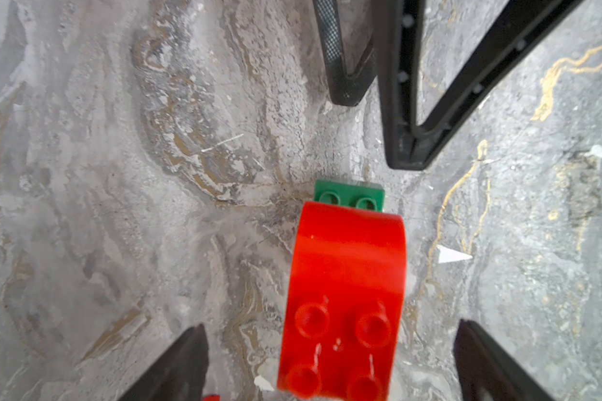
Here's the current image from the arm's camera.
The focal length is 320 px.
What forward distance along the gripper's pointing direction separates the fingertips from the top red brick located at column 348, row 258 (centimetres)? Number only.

0.6

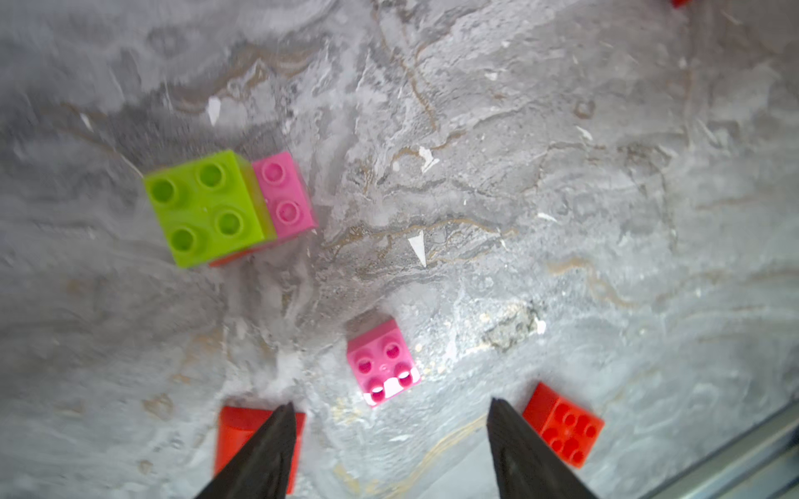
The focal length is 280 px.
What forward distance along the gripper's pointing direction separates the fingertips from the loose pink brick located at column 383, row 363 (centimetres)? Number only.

4.6

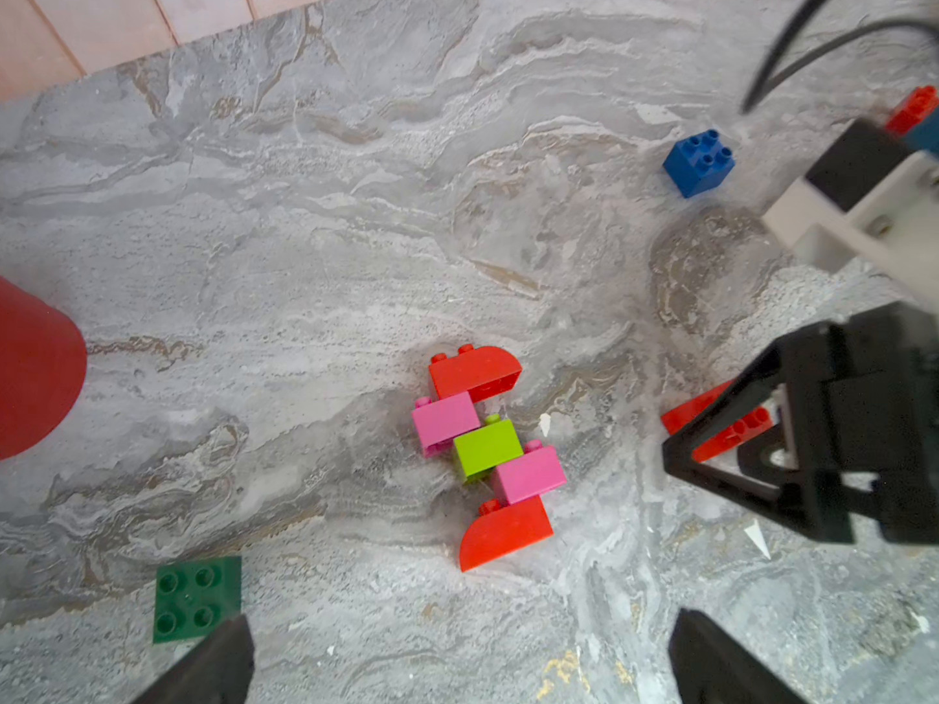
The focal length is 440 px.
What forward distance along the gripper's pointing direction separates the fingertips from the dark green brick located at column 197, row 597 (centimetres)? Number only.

7.6

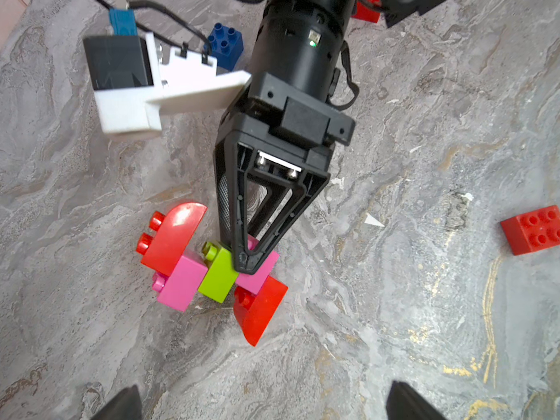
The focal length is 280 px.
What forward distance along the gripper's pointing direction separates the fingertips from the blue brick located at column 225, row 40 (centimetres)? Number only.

28.8

